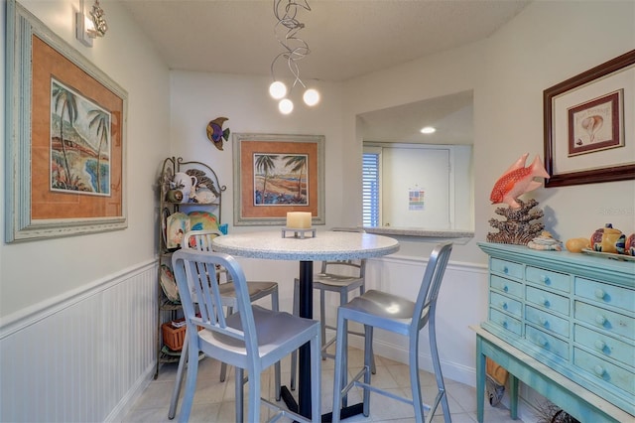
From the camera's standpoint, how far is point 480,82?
204cm

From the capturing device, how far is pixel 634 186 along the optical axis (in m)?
1.19

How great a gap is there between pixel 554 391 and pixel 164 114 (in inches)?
119

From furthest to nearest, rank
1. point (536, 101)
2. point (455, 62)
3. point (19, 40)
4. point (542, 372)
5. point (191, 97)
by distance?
point (191, 97)
point (455, 62)
point (536, 101)
point (542, 372)
point (19, 40)

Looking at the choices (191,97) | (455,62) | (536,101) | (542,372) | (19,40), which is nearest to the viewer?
(19,40)

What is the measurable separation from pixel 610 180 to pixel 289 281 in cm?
227

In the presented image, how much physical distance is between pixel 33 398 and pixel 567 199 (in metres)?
2.52

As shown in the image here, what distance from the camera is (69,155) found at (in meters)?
1.25

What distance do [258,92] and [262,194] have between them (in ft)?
3.10

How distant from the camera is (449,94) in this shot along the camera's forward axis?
2178mm

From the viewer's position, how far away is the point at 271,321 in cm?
123

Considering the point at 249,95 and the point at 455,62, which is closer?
the point at 455,62

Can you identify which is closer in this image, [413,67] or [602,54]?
[602,54]

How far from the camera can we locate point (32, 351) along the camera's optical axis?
104cm

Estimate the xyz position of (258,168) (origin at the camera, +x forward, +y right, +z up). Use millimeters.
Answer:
(2674, -556, 406)

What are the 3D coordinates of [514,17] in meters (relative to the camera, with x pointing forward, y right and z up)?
(1.79, 1.24, 1.22)

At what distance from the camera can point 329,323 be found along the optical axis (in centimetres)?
274

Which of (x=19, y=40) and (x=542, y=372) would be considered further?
(x=542, y=372)

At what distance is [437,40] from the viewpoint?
6.76 ft

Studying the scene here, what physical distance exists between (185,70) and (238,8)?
3.57 feet

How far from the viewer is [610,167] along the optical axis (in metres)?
1.27

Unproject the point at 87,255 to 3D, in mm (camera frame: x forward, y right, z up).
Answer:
(1387, -1121, -216)

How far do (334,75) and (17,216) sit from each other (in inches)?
94.8
